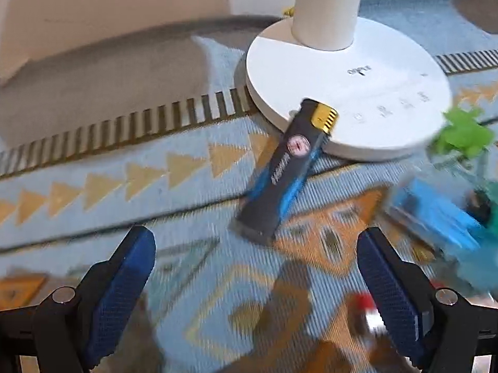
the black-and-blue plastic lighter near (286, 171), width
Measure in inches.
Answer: Around 0.8 in.
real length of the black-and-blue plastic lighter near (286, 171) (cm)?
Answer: Around 8.4 cm.
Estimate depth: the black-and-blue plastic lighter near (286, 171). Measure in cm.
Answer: Around 16.2 cm.
